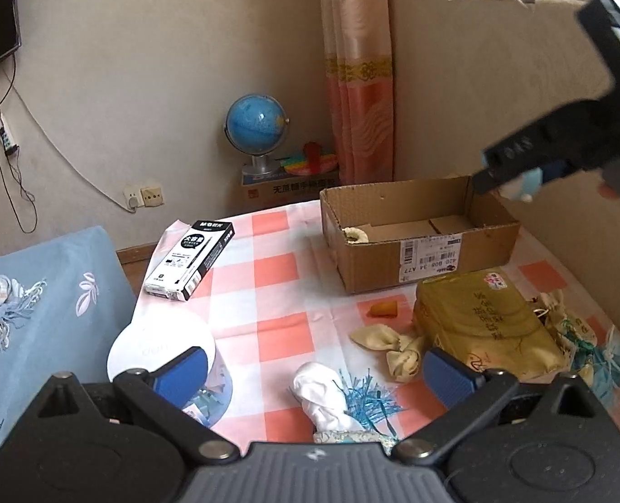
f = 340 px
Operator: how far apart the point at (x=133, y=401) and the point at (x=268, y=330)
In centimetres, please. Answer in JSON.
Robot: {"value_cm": 27.9}
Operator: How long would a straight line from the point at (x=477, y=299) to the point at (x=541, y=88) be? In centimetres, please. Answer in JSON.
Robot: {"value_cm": 33.7}
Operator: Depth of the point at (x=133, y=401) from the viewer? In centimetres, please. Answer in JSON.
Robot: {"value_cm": 7.3}
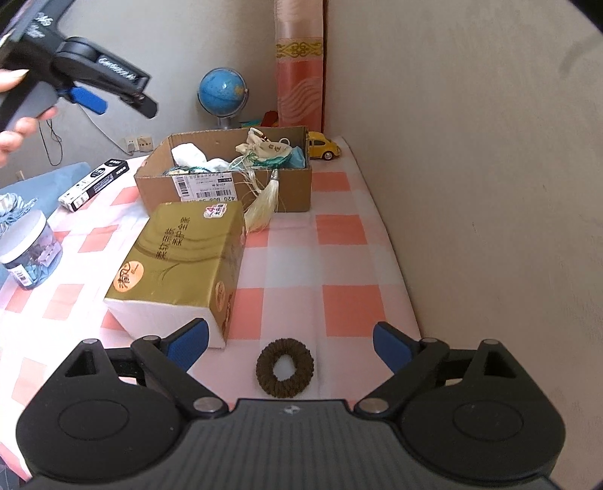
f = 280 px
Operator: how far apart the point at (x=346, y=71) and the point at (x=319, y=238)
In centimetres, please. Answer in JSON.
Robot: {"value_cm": 41.4}
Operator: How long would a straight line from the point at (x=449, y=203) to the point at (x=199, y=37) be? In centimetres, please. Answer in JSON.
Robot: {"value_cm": 128.3}
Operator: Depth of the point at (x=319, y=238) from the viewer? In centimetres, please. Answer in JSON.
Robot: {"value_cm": 31.5}
